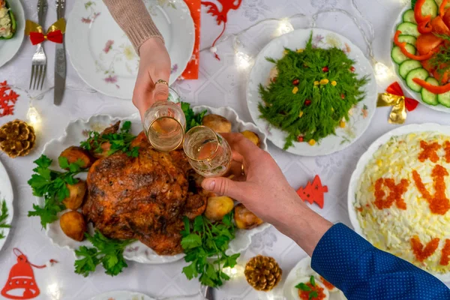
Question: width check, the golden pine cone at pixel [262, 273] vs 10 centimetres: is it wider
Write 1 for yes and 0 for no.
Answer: 0

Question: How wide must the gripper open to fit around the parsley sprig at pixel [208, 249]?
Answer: 9.4 centimetres.

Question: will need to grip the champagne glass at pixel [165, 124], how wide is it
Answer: 6.0 centimetres.

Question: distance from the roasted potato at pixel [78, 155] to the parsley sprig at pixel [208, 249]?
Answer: 27.2 centimetres.

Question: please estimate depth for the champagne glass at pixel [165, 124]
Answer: 71.0 centimetres.

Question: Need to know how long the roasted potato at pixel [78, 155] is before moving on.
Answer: 5.5 centimetres.

